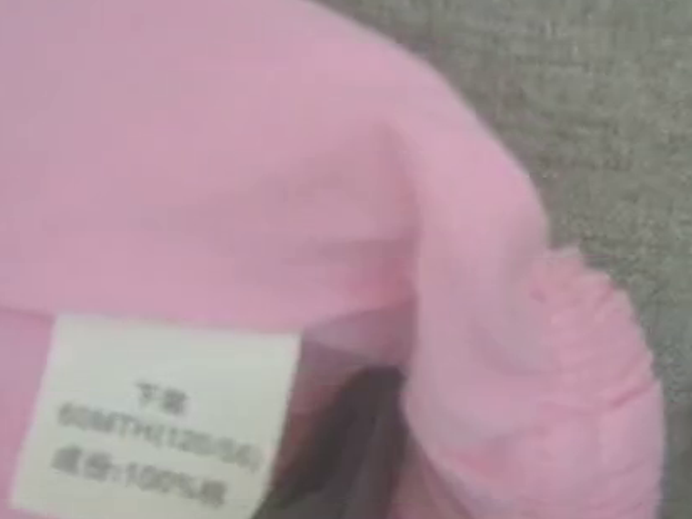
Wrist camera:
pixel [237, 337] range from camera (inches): 4.4
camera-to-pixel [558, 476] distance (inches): 3.6
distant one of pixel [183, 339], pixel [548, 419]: pixel [183, 339]
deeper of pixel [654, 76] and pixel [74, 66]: pixel [74, 66]
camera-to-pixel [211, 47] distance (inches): 4.1
